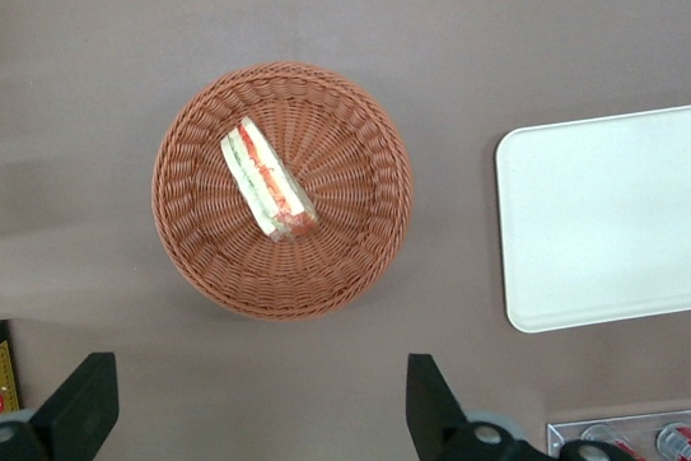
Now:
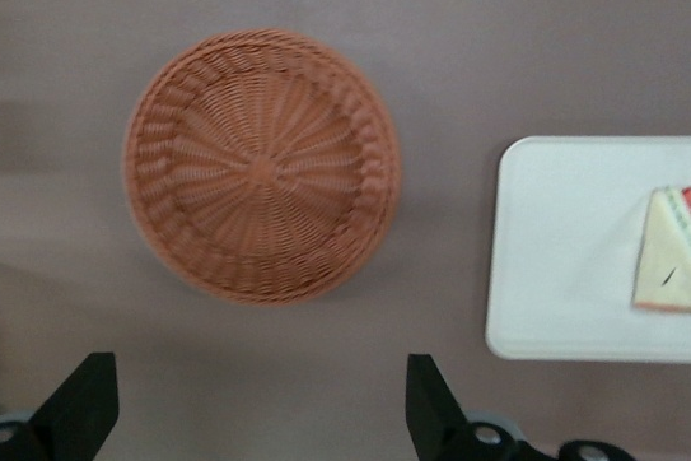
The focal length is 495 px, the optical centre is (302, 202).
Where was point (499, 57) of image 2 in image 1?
[481, 61]
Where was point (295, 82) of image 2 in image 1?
[302, 107]
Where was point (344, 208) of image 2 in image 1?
[362, 216]
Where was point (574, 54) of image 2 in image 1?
[545, 50]
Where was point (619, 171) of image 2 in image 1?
[600, 147]
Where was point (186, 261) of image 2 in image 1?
[222, 288]
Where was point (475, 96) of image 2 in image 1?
[464, 98]
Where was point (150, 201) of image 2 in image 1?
[180, 236]
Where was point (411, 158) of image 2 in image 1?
[416, 162]
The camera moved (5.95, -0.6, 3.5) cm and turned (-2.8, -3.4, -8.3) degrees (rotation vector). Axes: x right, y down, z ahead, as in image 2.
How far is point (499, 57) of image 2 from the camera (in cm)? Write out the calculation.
Same point in image 1: (481, 61)
Lens distortion: small
Without the rotation = (481, 61) rotated by (2.8, 3.4, 8.3) degrees = (539, 61)
Parallax in x = 539 − 499 = 40 px
Pixels from centre = 539 − 302 = 237 px
Depth = (focal length × move right − pixels from centre × move ahead) ÷ parallax = (495 × 5.95 − 237 × 3.5) ÷ 40 = (2945.25 − 829.5) ÷ 40 = 2115.75 ÷ 40 = 52.9 cm
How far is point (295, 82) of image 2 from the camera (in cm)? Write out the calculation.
Same point in image 1: (302, 107)
Lens distortion: small
Without the rotation = (302, 107) rotated by (2.8, 3.4, 8.3) degrees = (347, 85)
Parallax in x = 347 − 295 = 52 px
Pixels from centre = 347 − 302 = 45 px
Depth = (focal length × move right − pixels from centre × move ahead) ÷ parallax = (495 × 5.95 − 45 × 3.5) ÷ 52 = (2945.25 − 157.5) ÷ 52 = 2787.75 ÷ 52 = 53.6 cm
